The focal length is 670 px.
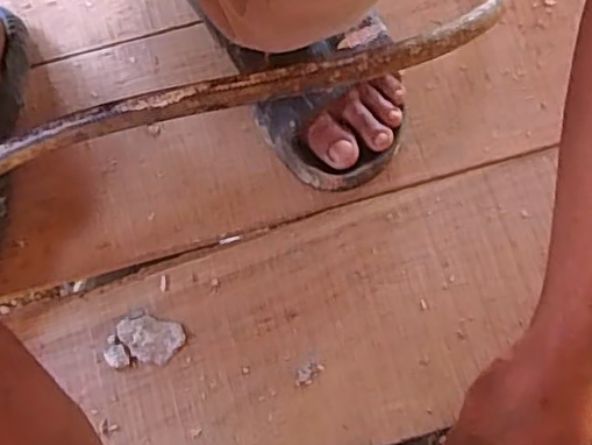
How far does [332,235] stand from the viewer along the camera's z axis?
526mm

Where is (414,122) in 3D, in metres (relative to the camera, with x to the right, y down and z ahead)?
(0.096, -0.080, 0.549)

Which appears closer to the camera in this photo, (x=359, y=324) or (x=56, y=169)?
(x=359, y=324)

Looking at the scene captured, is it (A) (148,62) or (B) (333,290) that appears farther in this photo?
(A) (148,62)

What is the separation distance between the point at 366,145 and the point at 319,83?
0.591ft

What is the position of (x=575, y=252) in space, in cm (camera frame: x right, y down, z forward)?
(13.4, 1.4, 31.8)

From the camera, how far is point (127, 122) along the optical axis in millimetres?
328

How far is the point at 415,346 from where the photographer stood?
49.3 centimetres

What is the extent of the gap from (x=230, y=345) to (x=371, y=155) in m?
0.179

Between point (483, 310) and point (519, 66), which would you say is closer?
point (483, 310)

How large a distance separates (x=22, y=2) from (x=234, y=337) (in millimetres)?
352

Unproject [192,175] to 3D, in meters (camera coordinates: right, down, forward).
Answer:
(-0.083, -0.037, 0.542)

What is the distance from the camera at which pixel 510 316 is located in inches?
19.61

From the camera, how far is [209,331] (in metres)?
0.502

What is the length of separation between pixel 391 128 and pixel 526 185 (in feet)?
0.391

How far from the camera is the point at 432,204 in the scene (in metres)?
0.529

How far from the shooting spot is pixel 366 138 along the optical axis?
0.514 meters

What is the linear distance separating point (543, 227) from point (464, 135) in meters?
0.097

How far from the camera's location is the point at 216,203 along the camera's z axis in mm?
535

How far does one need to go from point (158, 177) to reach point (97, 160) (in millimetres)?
55

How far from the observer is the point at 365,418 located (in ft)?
1.565
